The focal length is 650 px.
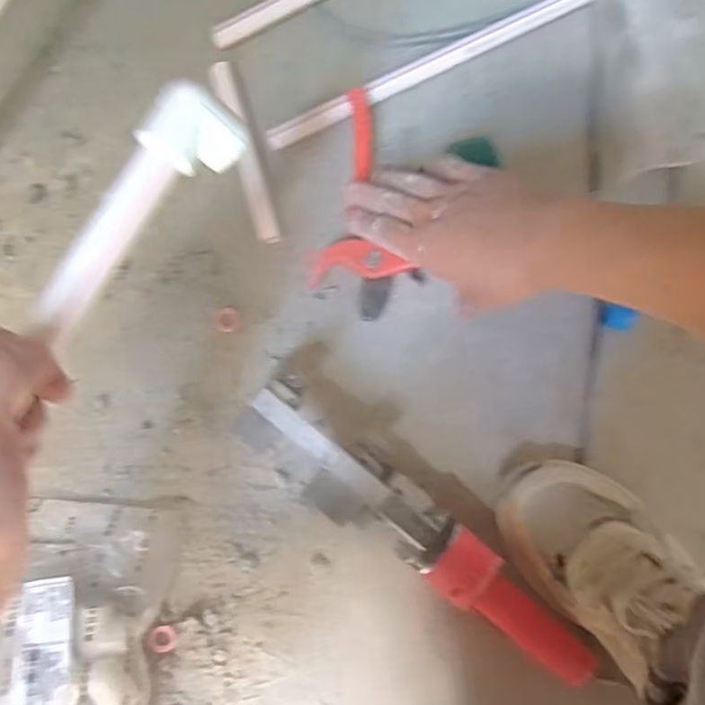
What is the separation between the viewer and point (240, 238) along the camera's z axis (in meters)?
0.589

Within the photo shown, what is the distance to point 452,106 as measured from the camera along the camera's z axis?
2.060 ft

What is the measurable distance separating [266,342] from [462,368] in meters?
0.176

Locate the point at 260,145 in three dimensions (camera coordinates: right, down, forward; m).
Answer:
(-0.084, -0.188, 0.596)

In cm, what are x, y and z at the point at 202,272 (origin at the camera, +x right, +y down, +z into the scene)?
(-13.6, -7.2, 58.3)

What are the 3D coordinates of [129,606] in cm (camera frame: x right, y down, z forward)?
(-17.8, 20.4, 50.4)

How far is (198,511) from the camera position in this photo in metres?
0.548

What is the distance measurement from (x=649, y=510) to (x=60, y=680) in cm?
52.5

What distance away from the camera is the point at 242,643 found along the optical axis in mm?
523

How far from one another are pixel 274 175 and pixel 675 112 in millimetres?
360

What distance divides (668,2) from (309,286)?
39.8cm

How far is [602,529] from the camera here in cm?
50.9

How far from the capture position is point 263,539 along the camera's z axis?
547 mm

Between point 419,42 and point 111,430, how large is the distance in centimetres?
46.1

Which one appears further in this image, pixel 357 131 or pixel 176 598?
pixel 357 131

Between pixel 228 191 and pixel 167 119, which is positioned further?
pixel 228 191

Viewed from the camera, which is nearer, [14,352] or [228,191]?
[14,352]

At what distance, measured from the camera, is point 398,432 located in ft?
1.900

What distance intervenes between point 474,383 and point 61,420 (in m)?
0.357

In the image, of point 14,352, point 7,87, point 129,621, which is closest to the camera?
point 14,352

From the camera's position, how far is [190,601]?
20.94 inches

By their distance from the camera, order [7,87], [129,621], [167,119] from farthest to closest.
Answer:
[7,87]
[129,621]
[167,119]

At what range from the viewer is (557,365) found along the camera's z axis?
1.890ft
